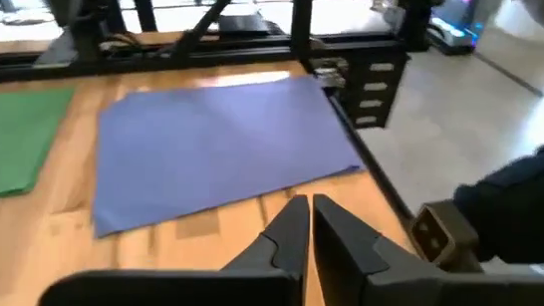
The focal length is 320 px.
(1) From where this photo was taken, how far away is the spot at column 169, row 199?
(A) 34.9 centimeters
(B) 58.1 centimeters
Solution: (A) 34.9 centimeters
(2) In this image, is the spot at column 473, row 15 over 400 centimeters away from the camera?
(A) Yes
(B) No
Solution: (B) No
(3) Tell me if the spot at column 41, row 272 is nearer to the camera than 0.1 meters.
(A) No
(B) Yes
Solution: (A) No
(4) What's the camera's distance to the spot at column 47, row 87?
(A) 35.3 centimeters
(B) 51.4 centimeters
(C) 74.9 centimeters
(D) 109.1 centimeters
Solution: (B) 51.4 centimeters
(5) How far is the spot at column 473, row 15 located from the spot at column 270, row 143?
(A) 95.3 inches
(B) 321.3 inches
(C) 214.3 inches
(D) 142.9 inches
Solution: (A) 95.3 inches
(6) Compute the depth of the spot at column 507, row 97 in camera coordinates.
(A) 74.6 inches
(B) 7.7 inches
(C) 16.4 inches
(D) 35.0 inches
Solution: (A) 74.6 inches
